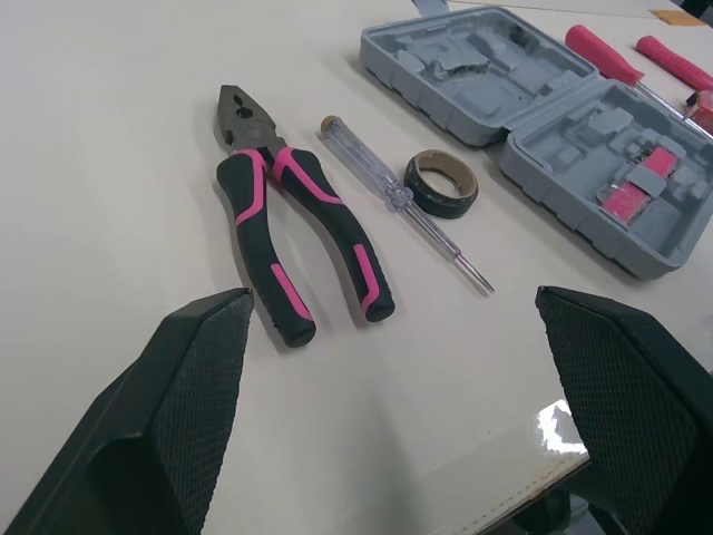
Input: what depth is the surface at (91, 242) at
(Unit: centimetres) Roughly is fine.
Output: 16
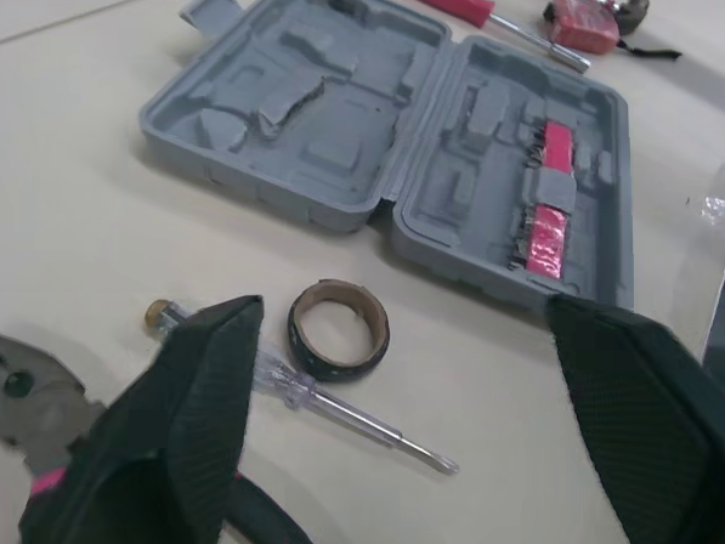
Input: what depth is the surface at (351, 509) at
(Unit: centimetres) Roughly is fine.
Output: 16
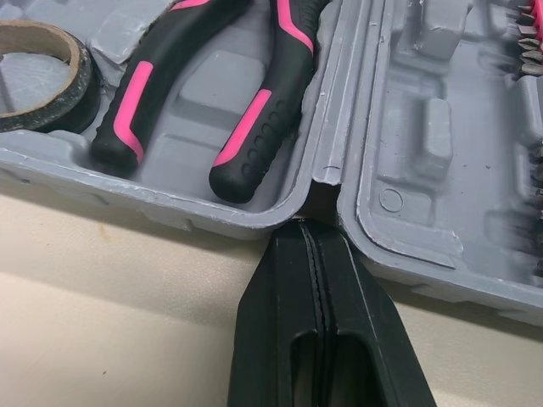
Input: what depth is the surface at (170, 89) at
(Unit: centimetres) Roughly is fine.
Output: 11
